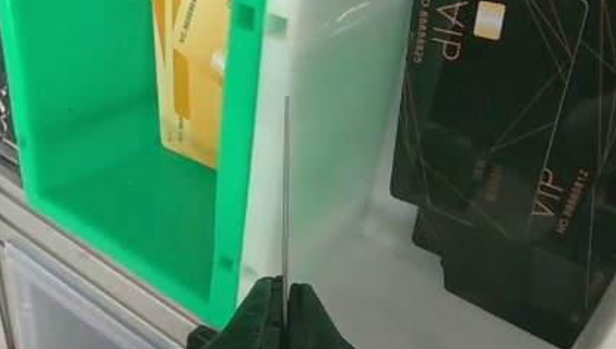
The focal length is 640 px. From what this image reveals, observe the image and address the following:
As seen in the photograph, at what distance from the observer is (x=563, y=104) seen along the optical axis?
203mm

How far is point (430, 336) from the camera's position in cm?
24.2

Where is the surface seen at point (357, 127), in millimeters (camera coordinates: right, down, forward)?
(17, -16, 230)

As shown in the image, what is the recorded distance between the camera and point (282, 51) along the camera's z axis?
0.574 feet

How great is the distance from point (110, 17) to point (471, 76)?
0.509 ft

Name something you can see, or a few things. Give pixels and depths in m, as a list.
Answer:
- white bin [329,170]: 0.226 m
- green bin [108,156]: 0.306 m

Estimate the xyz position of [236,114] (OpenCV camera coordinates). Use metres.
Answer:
(-0.021, -0.017, 0.191)

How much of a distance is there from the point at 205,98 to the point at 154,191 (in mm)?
48

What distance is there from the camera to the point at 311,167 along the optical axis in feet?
0.70

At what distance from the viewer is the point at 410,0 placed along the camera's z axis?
0.724ft

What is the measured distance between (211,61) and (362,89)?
0.08 metres

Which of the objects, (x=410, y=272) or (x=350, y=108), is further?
(x=410, y=272)

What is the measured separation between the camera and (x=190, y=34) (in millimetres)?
275

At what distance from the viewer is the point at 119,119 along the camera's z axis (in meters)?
0.30

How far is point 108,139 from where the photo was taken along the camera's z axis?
30.3 centimetres

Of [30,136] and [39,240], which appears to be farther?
[39,240]

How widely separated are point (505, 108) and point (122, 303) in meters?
0.31

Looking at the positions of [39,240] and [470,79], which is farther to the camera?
[39,240]
